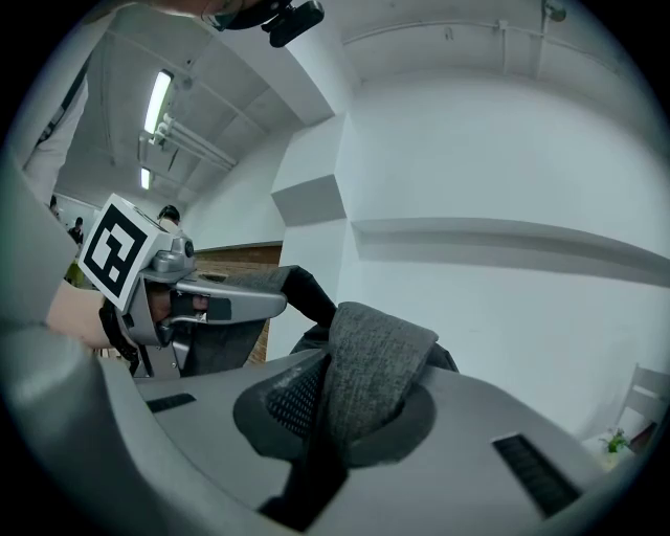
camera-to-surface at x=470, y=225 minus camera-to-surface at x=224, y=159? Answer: -1.37 metres.
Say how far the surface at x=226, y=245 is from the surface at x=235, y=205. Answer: 0.48 metres.
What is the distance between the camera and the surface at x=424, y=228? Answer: 0.65 metres.
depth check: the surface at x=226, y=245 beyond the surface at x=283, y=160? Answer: Yes.
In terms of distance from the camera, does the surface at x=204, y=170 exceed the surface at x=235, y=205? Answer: Yes.
